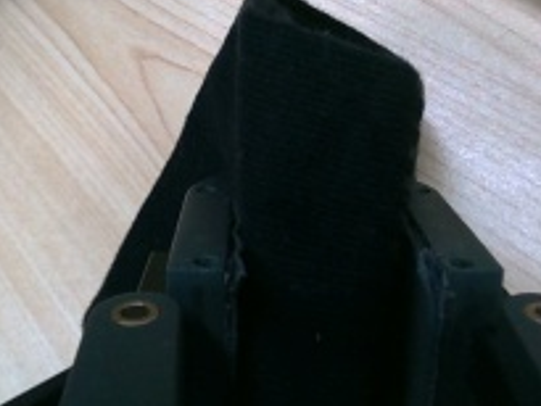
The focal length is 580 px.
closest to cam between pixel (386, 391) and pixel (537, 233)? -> pixel (386, 391)
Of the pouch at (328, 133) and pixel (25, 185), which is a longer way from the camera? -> pixel (25, 185)
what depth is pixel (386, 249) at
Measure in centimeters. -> 8.2
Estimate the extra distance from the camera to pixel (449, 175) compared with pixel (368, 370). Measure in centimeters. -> 4.1
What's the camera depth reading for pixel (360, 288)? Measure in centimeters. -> 8.2
